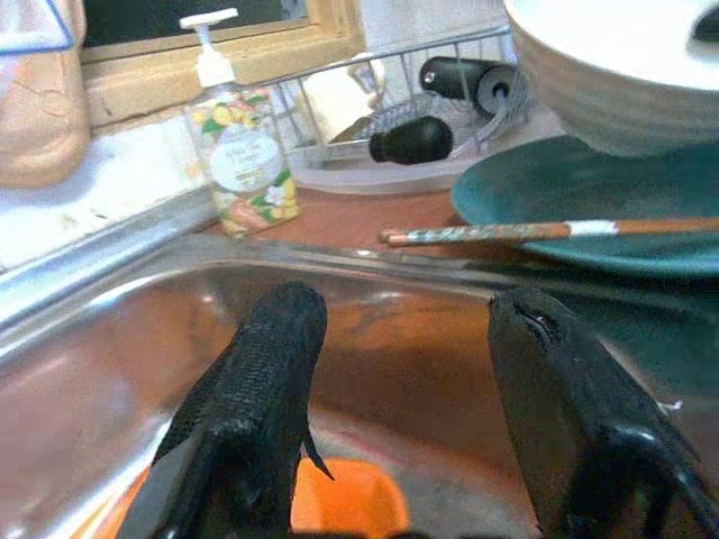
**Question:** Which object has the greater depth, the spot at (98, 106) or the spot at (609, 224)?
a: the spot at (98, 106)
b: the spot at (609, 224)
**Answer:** a

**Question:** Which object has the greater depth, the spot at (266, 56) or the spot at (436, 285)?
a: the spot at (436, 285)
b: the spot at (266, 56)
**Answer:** b

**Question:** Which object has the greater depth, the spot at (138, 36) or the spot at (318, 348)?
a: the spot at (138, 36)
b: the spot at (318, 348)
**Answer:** a

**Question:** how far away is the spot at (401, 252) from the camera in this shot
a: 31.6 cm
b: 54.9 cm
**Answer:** a

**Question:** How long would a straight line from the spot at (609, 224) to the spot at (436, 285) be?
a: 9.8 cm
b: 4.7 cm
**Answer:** a

